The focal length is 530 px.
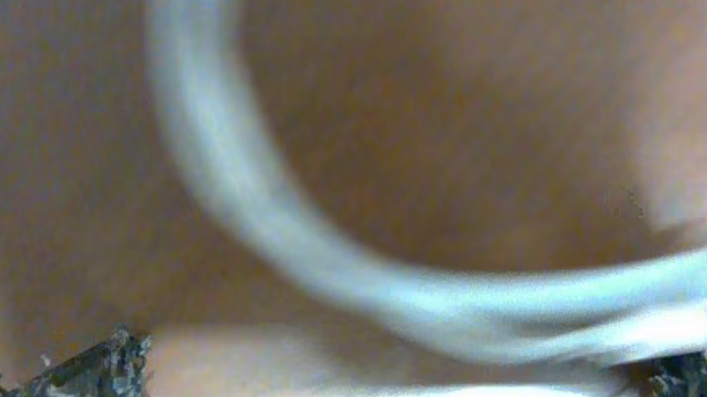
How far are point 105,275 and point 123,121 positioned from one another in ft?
0.09

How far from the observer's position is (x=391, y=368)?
0.326 feet

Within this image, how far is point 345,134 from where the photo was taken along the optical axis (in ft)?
0.30

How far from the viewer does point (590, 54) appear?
3.37 inches

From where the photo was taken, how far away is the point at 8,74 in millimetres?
93

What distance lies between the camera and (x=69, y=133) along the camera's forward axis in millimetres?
94

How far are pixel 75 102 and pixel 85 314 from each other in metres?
0.04

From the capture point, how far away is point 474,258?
93 millimetres

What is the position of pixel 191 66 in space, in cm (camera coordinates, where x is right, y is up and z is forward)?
(-2.7, 2.2, 9.0)

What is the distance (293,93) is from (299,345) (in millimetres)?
46

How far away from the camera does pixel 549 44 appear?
0.281 feet

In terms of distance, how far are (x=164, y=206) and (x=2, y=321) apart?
0.04 metres

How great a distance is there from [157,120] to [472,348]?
0.07 m

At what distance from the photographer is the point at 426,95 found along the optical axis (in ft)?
0.29

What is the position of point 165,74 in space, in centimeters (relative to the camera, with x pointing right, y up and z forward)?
(-3.1, 2.1, 9.1)

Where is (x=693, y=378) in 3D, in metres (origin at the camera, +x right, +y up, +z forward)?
(0.054, -0.029, 0.081)

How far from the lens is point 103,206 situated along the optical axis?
0.10 m

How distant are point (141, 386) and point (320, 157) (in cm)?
5.5
